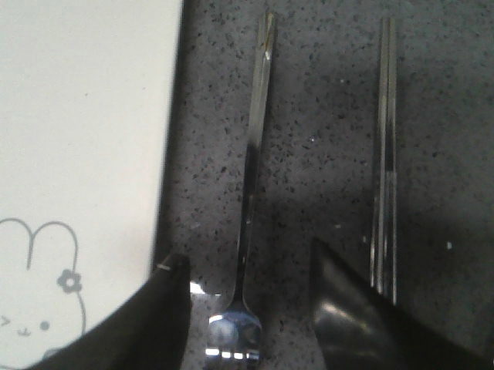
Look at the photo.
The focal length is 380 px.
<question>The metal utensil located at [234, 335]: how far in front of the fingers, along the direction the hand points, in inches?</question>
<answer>1.6 in</answer>
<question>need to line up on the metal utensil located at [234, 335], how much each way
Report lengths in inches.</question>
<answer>left 0.3 in, down 2.3 in</answer>
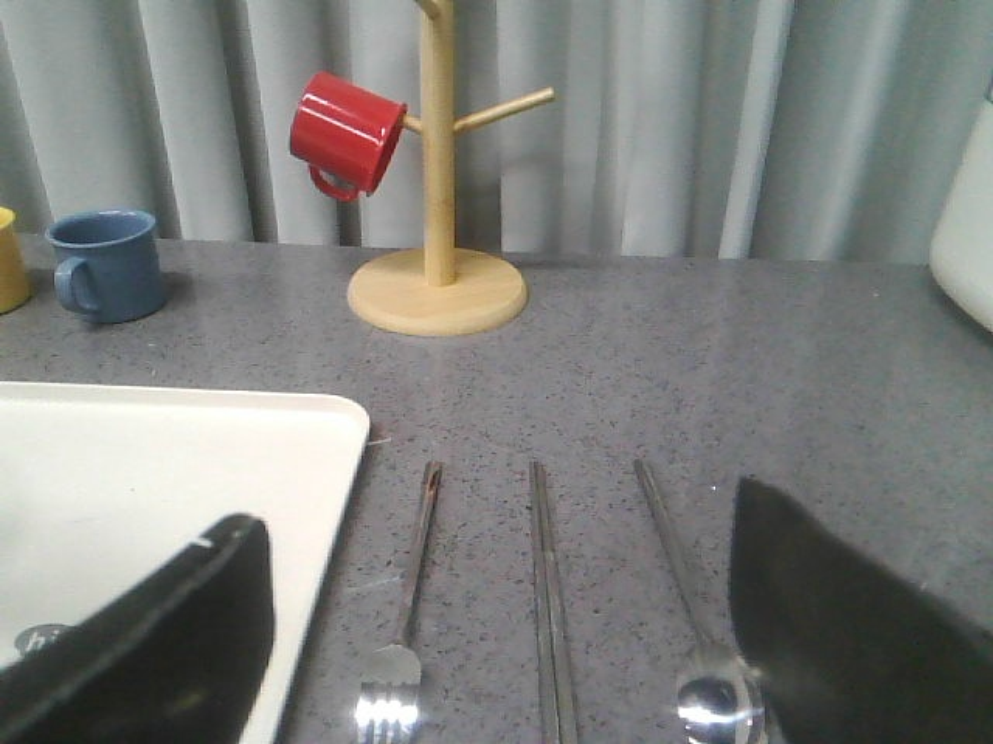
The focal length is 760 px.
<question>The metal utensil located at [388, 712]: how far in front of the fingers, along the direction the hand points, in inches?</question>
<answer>5.5 in</answer>
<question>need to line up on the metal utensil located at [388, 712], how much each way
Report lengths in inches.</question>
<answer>left 1.8 in, down 6.8 in</answer>
